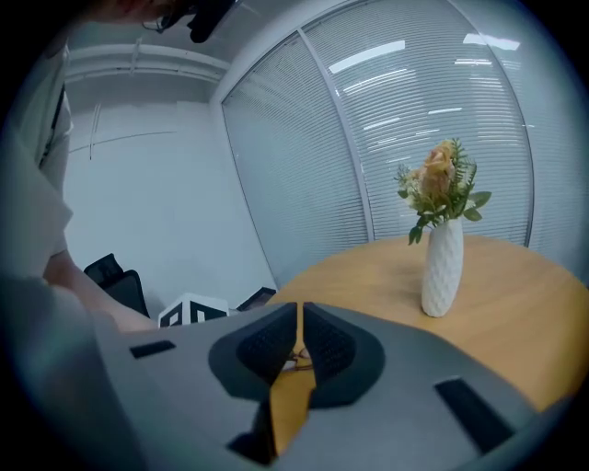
Q1. For this image, determine the depth of the spot at (338, 177).
A1. Approx. 80.6 centimetres

Q2. Can you measure the spot at (395, 313) to the spot at (348, 208)?
A2. Approx. 68.3 centimetres

Q3. Which of the two, the spot at (348, 208) or the spot at (361, 246), is further from the camera?
A3. The spot at (348, 208)

Q4. i need the depth for the spot at (395, 313)
A4. Approx. 27.2 centimetres

